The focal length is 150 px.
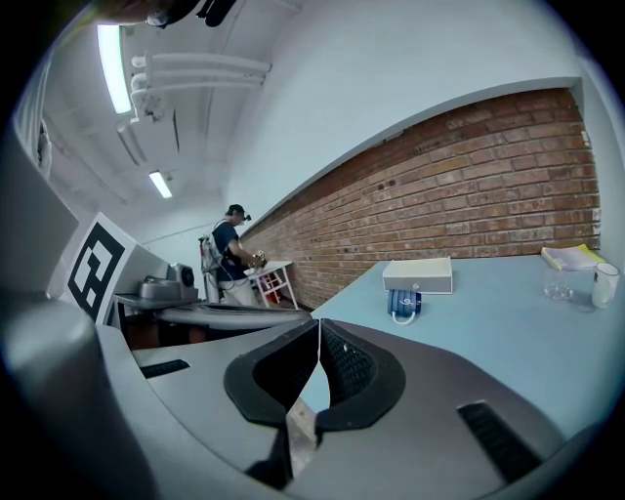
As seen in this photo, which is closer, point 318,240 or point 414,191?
point 414,191

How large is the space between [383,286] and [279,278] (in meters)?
1.40

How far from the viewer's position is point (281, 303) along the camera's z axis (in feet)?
7.68

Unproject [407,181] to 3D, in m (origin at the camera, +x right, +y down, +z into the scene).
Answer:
(0.451, -0.330, 0.645)

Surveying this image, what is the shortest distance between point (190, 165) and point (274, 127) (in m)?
2.63

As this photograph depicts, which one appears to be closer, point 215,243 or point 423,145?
point 423,145

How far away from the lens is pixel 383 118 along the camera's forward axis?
0.51 m

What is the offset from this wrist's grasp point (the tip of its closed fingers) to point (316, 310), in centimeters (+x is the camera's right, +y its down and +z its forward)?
(0.1, 20.4, 46.1)

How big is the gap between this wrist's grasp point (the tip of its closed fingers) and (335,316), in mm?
433

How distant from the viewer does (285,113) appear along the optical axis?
0.94 metres

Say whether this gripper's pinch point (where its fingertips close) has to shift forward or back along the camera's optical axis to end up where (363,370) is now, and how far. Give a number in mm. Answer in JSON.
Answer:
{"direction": "back", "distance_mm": 50}

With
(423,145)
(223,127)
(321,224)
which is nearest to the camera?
(423,145)

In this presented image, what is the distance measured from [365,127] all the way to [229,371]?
86.7 cm

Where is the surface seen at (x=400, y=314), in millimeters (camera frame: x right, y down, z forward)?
(232, 193, 363)

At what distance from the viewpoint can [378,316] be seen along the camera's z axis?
41.5cm

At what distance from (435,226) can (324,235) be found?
0.81 metres

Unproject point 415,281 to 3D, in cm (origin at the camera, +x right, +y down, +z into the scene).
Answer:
(33.1, 12.1, 44.4)

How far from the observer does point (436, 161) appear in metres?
0.51

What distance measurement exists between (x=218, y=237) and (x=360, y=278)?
136.5 cm

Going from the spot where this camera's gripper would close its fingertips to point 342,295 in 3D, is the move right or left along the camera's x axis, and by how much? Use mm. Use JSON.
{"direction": "right", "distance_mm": 112}

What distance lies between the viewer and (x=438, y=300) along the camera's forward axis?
1.221ft

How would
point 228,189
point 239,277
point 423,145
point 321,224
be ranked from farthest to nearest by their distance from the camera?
point 228,189
point 239,277
point 321,224
point 423,145

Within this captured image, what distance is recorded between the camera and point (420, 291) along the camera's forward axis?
439 millimetres

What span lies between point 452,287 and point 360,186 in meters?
0.72

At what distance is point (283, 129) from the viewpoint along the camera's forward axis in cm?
102.1

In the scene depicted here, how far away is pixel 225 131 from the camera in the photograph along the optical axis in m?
1.85

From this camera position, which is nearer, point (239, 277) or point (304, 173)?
point (304, 173)
